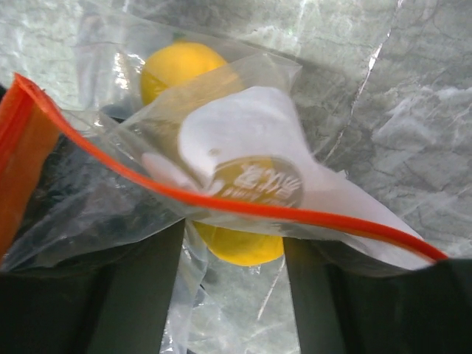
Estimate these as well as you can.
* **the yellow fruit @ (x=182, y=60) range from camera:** 12.8 cm
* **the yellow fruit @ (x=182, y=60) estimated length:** 3.8 cm
